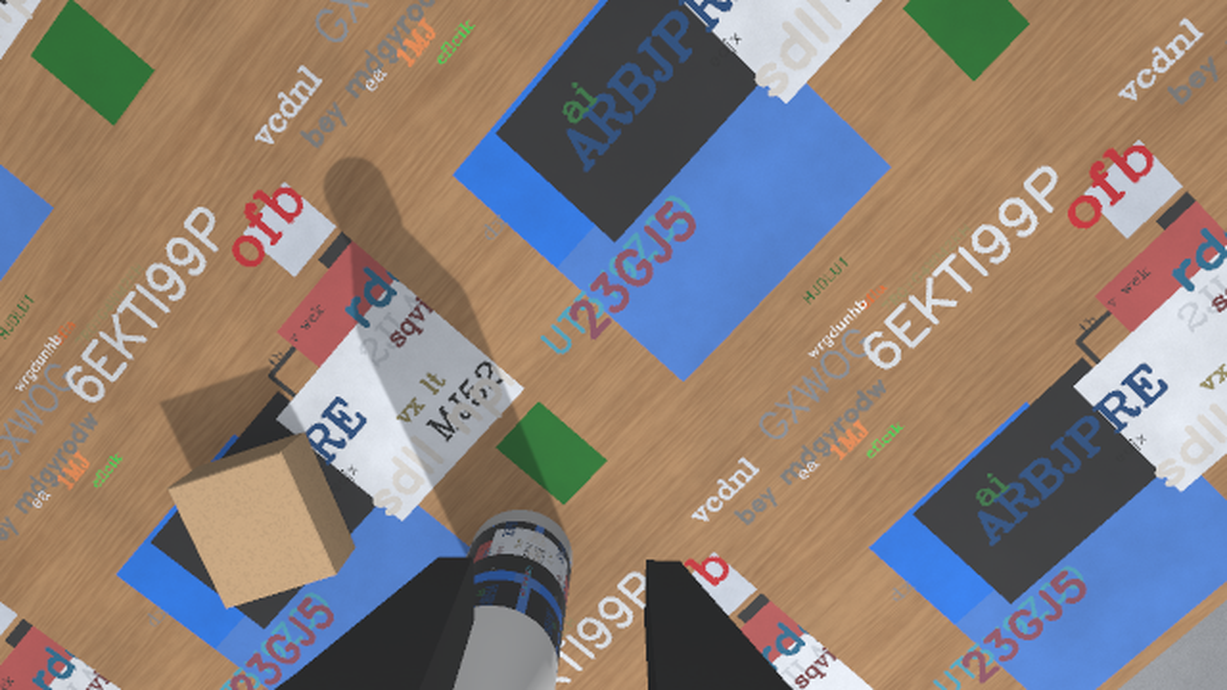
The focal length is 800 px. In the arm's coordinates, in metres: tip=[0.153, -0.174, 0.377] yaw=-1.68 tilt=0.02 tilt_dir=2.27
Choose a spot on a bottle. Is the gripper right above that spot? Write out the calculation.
Bottle: pixel (516, 602)
Where the gripper would land: (602, 317)
Error right in the image ≈ -0.036 m
Error up in the image ≈ -0.116 m
Image right, in the arm's axes = (cos(yaw), sin(yaw)) = (cos(-1.68), sin(-1.68)) = (-0.109, -0.994)
Image up, in the arm's axes = (-sin(yaw), cos(yaw)) = (0.994, -0.109)
Move = error right × image right + error up × image up = -0.036 × (-0.109, -0.994) + (-0.116) × (0.994, -0.109) = (-0.111, 0.048) m
Goal = tip + move = (0.153, -0.174) + (-0.111, 0.048) = (0.042, -0.126) m
Length of the move = √((-0.111)² + 0.048²) = 0.121 m
Lined up (within 0.02 m)? 0.121 ≥ 0.02, so no
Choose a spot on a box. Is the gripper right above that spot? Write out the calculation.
Box: pixel (263, 520)
Where the gripper would land: (602, 317)
Error right in the image ≈ -0.179 m
Error up in the image ≈ -0.107 m
Image right, in the arm's axes = (cos(yaw), sin(yaw)) = (cos(-1.68), sin(-1.68)) = (-0.109, -0.994)
Image up, in the arm's axes = (-sin(yaw), cos(yaw)) = (0.994, -0.109)
Move = error right × image right + error up × image up = -0.179 × (-0.109, -0.994) + (-0.107) × (0.994, -0.109) = (-0.087, 0.190) m
Goal = tip + move = (0.153, -0.174) + (-0.087, 0.190) = (0.066, 0.016) m
Length of the move = √((-0.087)² + 0.190²) = 0.209 m
Lined up (within 0.02 m)? 0.209 ≥ 0.02, so no
